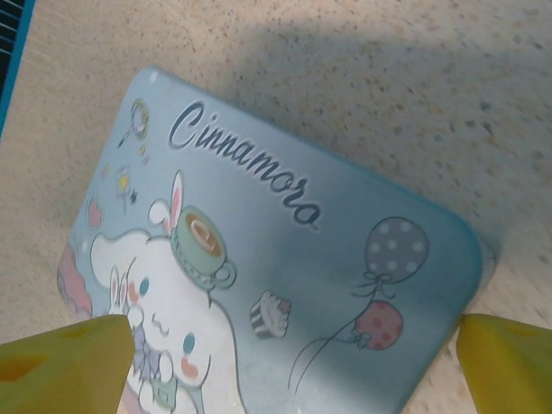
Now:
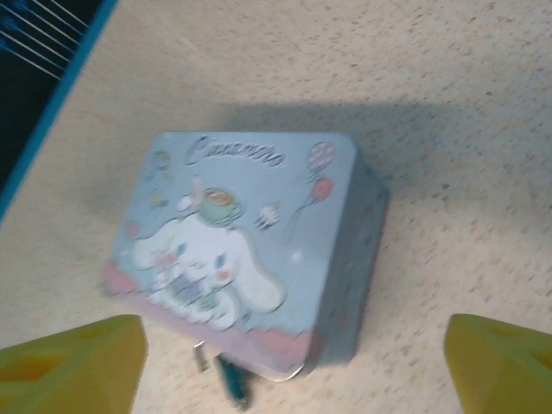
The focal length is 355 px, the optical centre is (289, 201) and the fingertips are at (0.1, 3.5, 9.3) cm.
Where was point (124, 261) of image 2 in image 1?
[82, 258]
